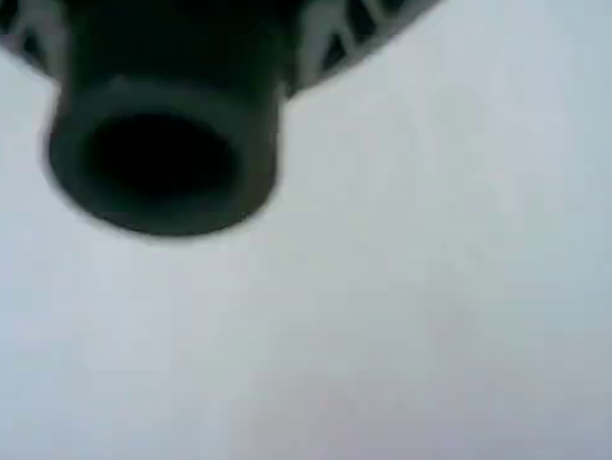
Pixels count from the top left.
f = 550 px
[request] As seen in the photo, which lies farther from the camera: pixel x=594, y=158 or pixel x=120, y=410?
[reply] Pixel x=120, y=410.
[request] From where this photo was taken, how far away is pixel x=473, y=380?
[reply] 247mm.
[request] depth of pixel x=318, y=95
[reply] 241mm.
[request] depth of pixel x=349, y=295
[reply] 251mm.
